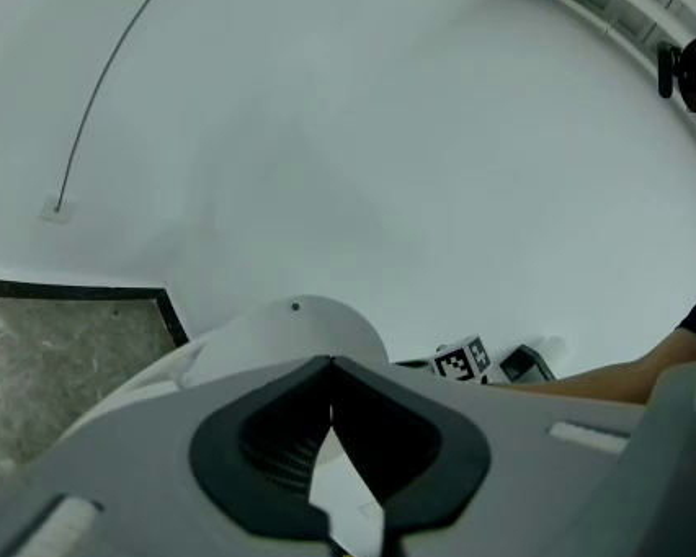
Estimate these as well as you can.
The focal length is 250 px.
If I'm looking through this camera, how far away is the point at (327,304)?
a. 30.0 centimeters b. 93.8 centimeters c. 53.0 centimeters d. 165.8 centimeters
c
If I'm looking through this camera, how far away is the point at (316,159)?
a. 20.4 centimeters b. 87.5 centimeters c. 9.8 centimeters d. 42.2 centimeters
b
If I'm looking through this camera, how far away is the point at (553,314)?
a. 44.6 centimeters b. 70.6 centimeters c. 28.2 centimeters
b
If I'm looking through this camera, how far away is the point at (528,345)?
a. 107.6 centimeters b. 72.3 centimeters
b
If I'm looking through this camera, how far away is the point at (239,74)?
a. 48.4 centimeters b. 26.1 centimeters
a
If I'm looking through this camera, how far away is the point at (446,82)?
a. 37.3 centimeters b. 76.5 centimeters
b
